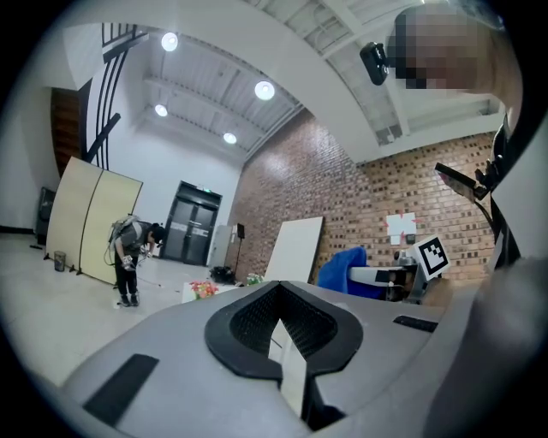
[request] Tell me by how much pixel 185,243 is farther from the camera than pixel 354,239.
[reply] 3.2m
[request] What's the as-the-crow-flies distance from pixel 188,157 to pixel 354,239?
[reply] 6.7m
[request] What's the distance from my viewpoint to pixel 375,249?
[reply] 1.2m
[request] Pixel 373,180 or pixel 211,237: which one is farther away from the camera?
[reply] pixel 211,237
[request] Is pixel 188,157 nearer than 10m to the camera or not? Write 1 for yes and 0 for no.
[reply] 1
[request] So how far away from us is pixel 175,127 in this picture?
[reply] 4.4m
[request] From pixel 185,243, how far is pixel 211,237?
[reply] 1.1m
